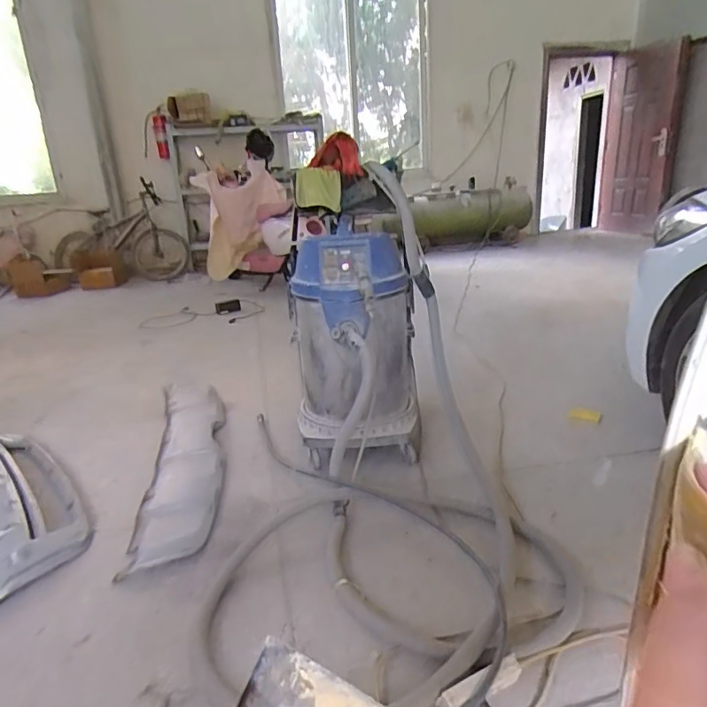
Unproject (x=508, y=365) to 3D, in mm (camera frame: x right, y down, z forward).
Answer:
(693, 53, 2318)

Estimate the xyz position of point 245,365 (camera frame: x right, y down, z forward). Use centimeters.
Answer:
(-48.7, 5.4, 235.4)

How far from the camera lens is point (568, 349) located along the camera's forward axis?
2.110m

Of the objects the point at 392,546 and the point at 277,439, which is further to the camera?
the point at 277,439

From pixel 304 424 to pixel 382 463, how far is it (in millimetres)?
272

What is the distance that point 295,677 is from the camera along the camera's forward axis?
1.075 ft

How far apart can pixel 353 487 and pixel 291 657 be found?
1.041 meters

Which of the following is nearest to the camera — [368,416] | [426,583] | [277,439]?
[426,583]

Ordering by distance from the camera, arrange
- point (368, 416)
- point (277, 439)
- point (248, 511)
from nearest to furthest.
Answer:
point (248, 511), point (368, 416), point (277, 439)

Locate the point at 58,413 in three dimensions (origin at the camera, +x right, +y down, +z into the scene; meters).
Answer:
(-1.280, 0.259, 2.253)

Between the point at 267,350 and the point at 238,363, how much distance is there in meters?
0.141

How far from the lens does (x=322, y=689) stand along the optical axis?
322 millimetres

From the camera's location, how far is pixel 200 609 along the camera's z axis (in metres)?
1.111

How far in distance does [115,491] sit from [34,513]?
0.232 m

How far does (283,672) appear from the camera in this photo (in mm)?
330

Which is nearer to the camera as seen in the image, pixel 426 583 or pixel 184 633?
pixel 184 633

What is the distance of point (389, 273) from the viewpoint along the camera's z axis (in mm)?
1526

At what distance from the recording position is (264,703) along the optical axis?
331 millimetres

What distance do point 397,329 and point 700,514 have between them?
1442 mm

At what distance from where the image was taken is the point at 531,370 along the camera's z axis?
2251 millimetres

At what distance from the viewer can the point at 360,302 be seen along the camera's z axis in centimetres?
140.4

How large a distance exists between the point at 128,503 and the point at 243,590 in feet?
1.956
